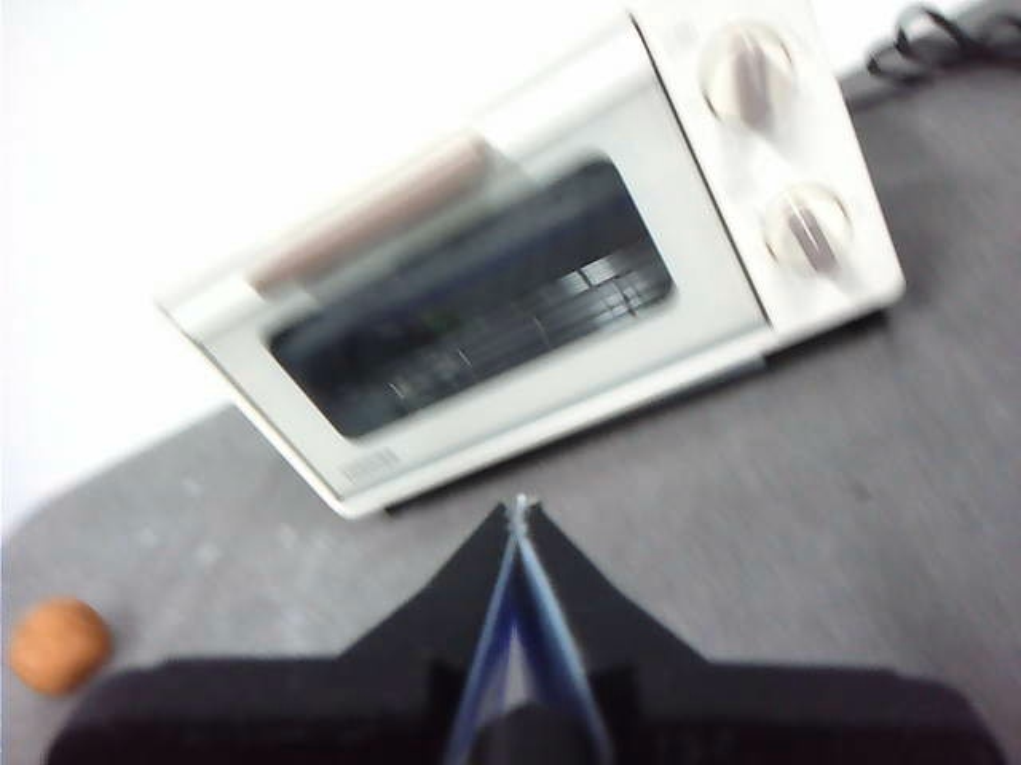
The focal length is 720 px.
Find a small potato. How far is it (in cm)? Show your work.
Location: (58, 644)
Opposite edges: (25, 612), (92, 678)
Span in the image = √((92 - 25)² + (678 - 612)²) = 94 px
True span ≈ 7.2 cm
Distance from the camera = focal length × true span / span in the image = 720 × 7.2 / 94 = 55.1 cm
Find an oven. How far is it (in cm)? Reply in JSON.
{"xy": [527, 271], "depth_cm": 37.8}
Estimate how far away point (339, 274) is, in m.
0.380
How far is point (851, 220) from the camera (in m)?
0.339
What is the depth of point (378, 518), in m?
0.502
